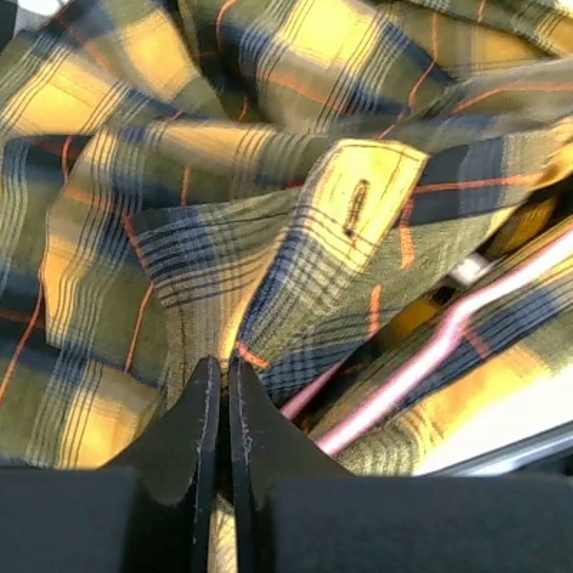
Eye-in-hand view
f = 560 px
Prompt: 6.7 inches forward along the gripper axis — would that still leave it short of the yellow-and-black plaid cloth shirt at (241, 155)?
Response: no

